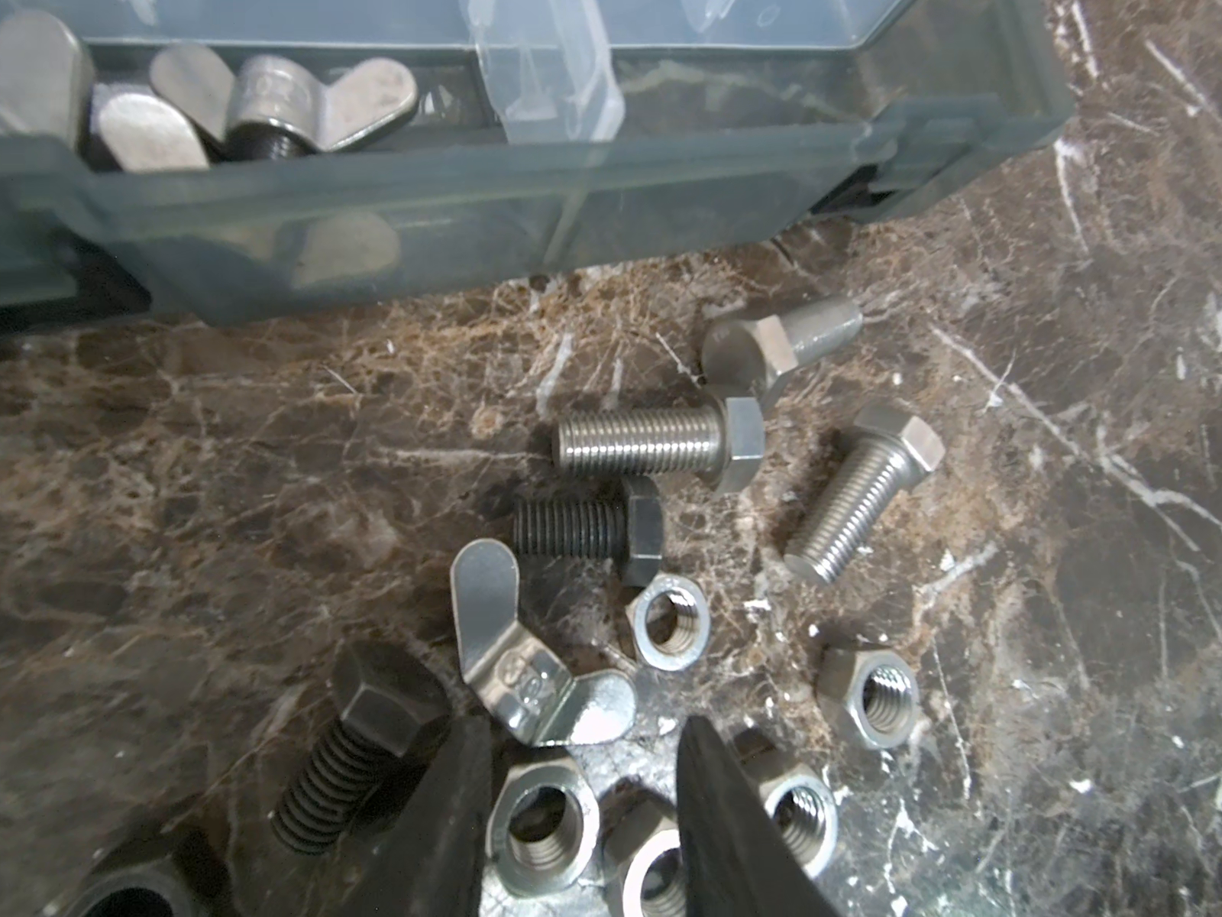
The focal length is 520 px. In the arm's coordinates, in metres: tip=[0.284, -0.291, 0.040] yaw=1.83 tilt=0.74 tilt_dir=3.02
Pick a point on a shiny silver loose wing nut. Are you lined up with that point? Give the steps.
Shiny silver loose wing nut: at (529, 650)
Spot straight below the gripper: (556, 722)
Gap right in the picture ≈ -0.007 m
Gap up in the picture ≈ 0.014 m
Picture right, in the arm's axes = (cos(yaw), sin(yaw)) = (cos(1.83), sin(1.83)) = (-0.256, 0.967)
Picture up, in the arm's axes = (-sin(yaw), cos(yaw)) = (-0.967, -0.256)
Move = gap right × picture right + gap up × picture up = -0.007 × (-0.256, 0.967) + 0.014 × (-0.967, -0.256) = (-0.012, -0.010) m
Goal = tip + move = (0.284, -0.291) + (-0.012, -0.010) = (0.272, -0.301) m
Length of the move = √((-0.012)² + (-0.010)²) = 0.016 m
Lined up (within 0.02 m)? 0.016 < 0.02, so yes
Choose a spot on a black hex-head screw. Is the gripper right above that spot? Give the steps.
Black hex-head screw: at (363, 755)
Spot straight below the gripper: (556, 722)
Gap right in the picture ≈ -0.038 m
Gap up in the picture ≈ -0.001 m
Picture right, in the arm's axes = (cos(yaw), sin(yaw)) = (cos(1.83), sin(1.83)) = (-0.256, 0.967)
Picture up, in the arm's axes = (-sin(yaw), cos(yaw)) = (-0.967, -0.256)
Move = gap right × picture right + gap up × picture up = -0.038 × (-0.256, 0.967) + (-0.001) × (-0.967, -0.256) = (0.011, -0.036) m
Goal = tip + move = (0.284, -0.291) + (0.011, -0.036) = (0.295, -0.327) m
Length of the move = √(0.011² + (-0.036)²) = 0.038 m
Lined up (within 0.02 m)? 0.038 ≥ 0.02, so no
